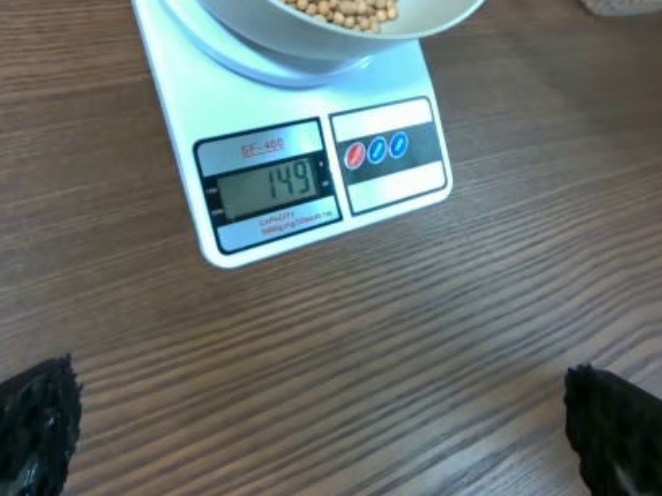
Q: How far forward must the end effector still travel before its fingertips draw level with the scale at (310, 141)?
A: 0.186 m.
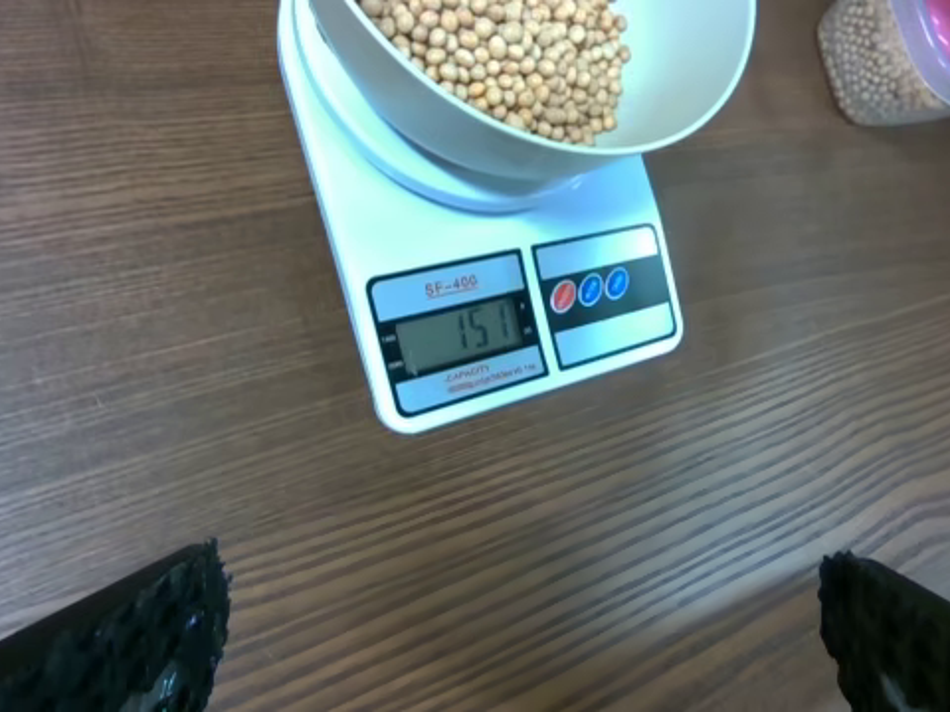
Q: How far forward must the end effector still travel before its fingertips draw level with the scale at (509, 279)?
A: 0.186 m.
